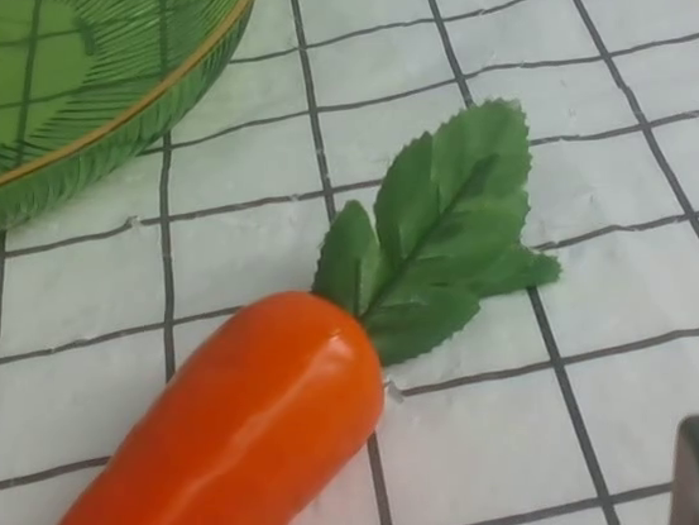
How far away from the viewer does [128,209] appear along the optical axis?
1.110ft

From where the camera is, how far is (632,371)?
0.267m

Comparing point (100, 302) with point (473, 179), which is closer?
point (473, 179)

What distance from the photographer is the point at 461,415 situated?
0.267 m

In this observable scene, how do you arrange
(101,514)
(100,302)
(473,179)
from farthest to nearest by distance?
(100,302) → (473,179) → (101,514)

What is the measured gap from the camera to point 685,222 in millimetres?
297

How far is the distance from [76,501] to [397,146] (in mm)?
143

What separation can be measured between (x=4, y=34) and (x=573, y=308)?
24.4 cm

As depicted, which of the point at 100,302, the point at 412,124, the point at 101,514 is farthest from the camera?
the point at 412,124

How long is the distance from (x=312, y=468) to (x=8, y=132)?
0.190 metres

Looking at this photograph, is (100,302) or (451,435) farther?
(100,302)

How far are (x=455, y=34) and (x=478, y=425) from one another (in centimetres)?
15.7

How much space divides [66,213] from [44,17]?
115 millimetres

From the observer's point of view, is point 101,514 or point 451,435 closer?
point 101,514

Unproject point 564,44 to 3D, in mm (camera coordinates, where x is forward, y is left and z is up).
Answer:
(359, -68, 69)

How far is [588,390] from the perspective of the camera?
0.266 metres

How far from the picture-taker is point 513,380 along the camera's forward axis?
27.1 cm

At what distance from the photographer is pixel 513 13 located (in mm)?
376

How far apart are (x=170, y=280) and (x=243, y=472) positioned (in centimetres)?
9.2

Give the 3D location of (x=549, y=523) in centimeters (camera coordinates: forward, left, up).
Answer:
(24.4, -4.2, -5.5)

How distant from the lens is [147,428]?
0.249m

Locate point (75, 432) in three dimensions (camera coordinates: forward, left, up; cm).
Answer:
(28.4, 6.7, -4.1)

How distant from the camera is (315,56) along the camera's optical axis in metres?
0.377
